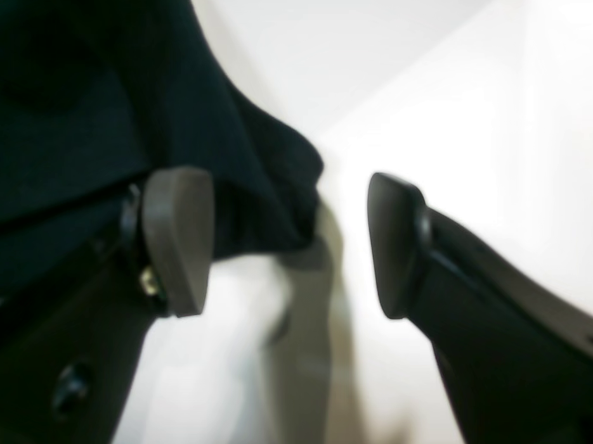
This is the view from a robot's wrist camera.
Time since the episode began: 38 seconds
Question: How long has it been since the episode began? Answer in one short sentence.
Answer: It has been 38 seconds since the episode began.

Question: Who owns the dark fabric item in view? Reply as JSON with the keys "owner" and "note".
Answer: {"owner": null, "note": "can't tell from the photo"}

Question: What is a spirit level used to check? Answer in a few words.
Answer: Whether a surface is level or plumb

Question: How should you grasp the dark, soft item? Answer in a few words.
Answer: Gently pinch its edge

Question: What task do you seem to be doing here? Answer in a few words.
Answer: Handling or folding cloth

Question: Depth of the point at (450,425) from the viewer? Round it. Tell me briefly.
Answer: The depth of the point at (450,425) is 0.14m.

